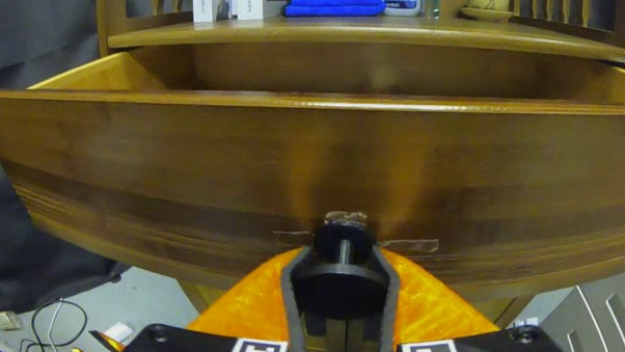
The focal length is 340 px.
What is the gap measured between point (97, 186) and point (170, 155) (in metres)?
0.07

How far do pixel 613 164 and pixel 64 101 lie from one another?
26.5 cm

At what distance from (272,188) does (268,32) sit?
18.9 cm

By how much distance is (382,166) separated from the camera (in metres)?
0.13

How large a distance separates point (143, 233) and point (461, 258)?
16.6 cm

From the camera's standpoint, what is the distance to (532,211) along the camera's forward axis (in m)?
0.13

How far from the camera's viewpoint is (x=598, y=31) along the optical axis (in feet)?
0.77

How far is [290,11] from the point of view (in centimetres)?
39.3

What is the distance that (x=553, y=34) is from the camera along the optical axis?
264mm

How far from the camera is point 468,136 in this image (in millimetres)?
113

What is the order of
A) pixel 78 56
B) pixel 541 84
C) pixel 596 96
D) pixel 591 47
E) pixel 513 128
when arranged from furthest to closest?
pixel 78 56 → pixel 541 84 → pixel 596 96 → pixel 591 47 → pixel 513 128

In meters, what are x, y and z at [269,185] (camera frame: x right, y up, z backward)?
(-0.018, -0.005, -0.139)

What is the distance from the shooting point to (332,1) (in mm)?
390

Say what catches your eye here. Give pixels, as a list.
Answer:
- round drawer knob (342, 271)

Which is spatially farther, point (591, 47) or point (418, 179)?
point (591, 47)

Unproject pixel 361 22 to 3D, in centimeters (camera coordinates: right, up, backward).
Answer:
(4.7, 17.3, -30.1)

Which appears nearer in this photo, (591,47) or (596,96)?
(591,47)

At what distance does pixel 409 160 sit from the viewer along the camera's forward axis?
0.12 meters
